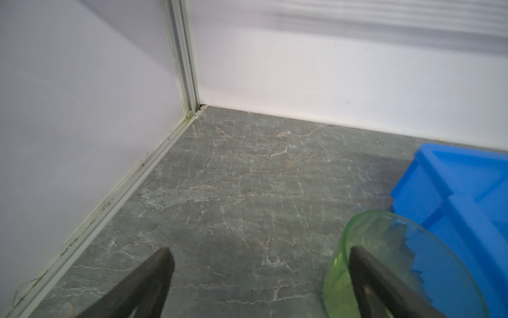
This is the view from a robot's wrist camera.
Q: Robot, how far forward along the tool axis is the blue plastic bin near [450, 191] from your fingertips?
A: About 68 millimetres.
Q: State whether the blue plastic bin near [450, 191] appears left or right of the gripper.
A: Right, I think.
